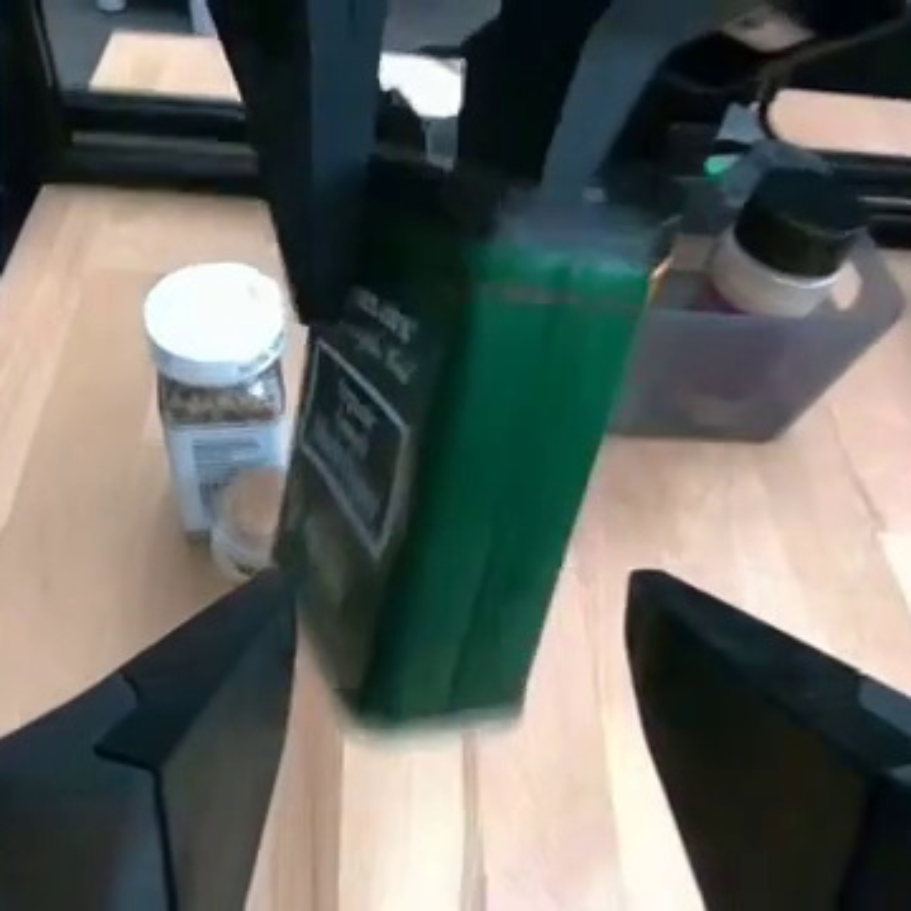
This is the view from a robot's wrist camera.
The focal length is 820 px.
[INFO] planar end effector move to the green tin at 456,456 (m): left 0.00 and up 0.02
